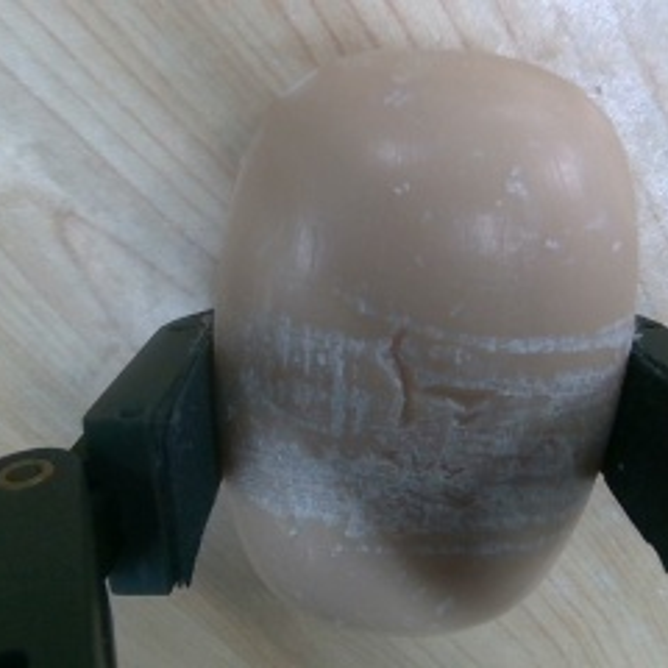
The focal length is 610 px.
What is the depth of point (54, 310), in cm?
10.4
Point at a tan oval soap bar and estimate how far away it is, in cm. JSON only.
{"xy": [427, 285], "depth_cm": 6.6}
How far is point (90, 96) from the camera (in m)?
0.090
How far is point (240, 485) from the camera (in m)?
0.083
